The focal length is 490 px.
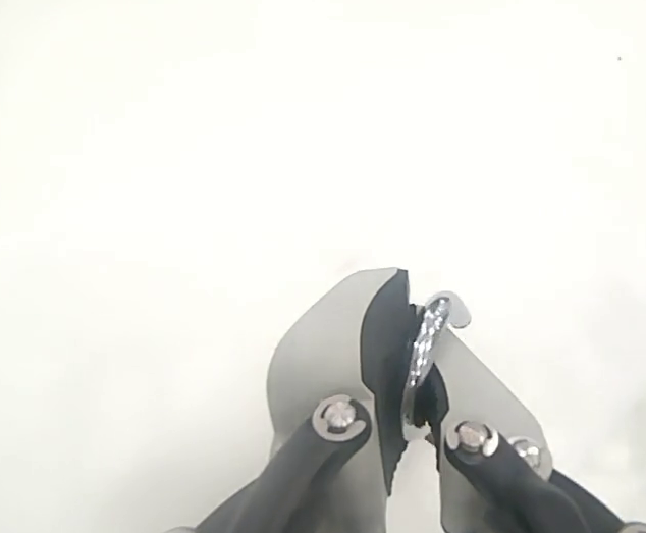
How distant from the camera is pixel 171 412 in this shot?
17.2 centimetres

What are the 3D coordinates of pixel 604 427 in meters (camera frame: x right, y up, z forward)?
(0.128, -0.073, 0.198)

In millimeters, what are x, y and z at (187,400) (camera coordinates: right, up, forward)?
(-46, -46, 174)

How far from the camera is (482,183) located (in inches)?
9.47

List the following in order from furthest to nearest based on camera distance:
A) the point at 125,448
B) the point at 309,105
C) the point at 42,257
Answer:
the point at 309,105
the point at 42,257
the point at 125,448

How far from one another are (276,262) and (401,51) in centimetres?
14.4

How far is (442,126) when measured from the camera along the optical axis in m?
0.250

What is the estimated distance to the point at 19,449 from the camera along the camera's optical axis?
6.32 inches

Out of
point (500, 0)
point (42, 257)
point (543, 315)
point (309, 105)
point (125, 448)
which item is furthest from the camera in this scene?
point (500, 0)

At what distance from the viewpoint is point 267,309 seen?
7.59 inches

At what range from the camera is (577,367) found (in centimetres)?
20.7

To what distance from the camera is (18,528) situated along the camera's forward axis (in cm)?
15.2

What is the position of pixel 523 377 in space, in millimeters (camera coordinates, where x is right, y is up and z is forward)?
(87, -48, 200)

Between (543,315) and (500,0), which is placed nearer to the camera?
(543,315)

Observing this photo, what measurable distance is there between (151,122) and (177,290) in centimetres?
7.4

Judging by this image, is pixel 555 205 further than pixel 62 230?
Yes

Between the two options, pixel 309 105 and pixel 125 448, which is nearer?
pixel 125 448

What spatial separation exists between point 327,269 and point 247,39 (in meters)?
0.121

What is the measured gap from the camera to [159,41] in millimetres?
236

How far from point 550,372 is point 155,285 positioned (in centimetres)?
16.7

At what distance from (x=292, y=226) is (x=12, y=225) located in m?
0.097

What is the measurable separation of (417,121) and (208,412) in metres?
0.168

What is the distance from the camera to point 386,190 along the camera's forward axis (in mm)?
227
